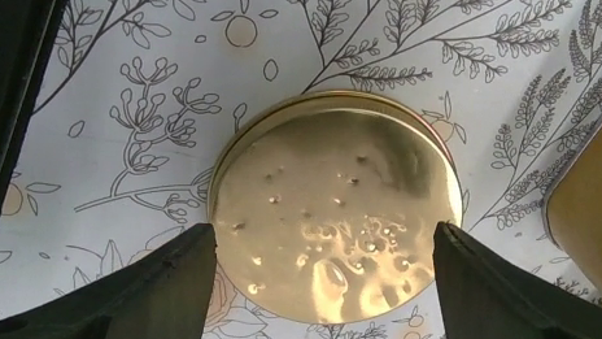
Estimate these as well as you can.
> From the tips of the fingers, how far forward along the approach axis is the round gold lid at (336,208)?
0.5 inches
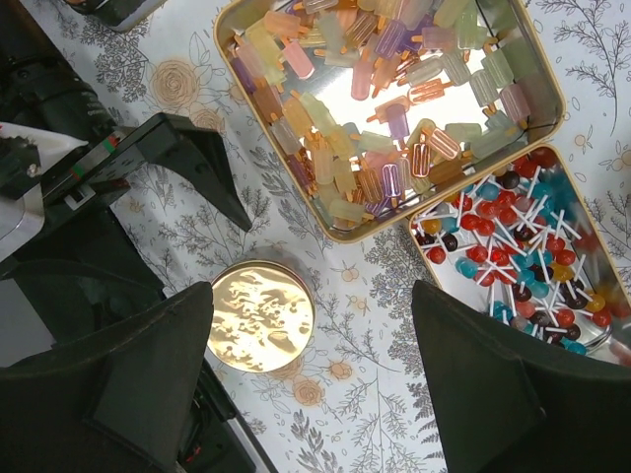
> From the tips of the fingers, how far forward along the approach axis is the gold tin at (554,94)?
6.4 inches
